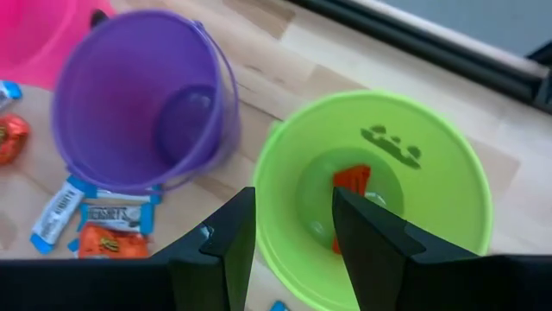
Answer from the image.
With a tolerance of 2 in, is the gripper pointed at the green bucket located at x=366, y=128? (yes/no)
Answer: no
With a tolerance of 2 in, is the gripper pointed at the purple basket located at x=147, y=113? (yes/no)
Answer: no
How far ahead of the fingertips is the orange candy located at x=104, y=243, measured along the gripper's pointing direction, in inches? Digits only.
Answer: 6.2
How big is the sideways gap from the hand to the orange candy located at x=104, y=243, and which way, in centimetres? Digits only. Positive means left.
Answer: 19.8
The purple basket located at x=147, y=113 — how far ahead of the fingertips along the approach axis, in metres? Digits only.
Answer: 0.217
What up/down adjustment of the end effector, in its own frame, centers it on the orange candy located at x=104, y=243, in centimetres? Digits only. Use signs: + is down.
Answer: 14.4
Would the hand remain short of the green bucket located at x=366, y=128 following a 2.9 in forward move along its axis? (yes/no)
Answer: yes
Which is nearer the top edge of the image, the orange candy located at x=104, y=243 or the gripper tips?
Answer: the gripper tips
